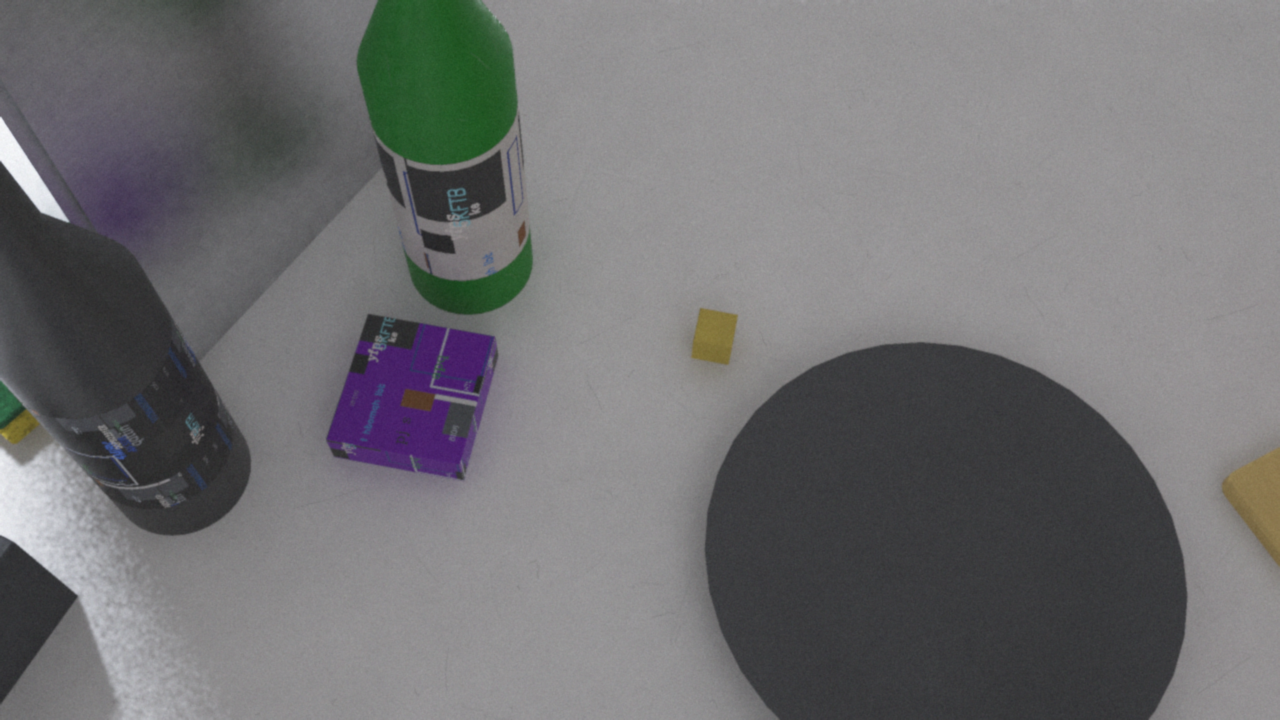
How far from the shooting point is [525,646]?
684 mm

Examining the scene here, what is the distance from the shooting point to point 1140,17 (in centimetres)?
89.9

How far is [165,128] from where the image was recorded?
626 mm

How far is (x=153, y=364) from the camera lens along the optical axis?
581 mm

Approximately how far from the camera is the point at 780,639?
2.217 ft

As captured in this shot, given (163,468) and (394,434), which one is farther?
(394,434)

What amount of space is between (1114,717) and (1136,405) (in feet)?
0.634

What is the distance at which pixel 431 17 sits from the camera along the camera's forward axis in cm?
58.1

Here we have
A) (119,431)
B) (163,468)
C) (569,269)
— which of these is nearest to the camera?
(119,431)

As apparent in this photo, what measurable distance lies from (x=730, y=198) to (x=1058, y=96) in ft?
0.781

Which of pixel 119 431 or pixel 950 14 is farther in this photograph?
pixel 950 14

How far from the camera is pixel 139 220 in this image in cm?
64.5

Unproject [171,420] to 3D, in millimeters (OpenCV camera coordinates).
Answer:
(-223, 29, 616)

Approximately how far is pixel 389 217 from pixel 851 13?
1.144ft

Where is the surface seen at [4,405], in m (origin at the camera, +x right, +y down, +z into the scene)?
(-0.350, 0.025, 0.714)

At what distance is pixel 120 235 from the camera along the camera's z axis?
63.8 centimetres

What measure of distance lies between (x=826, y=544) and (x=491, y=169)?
0.271 metres
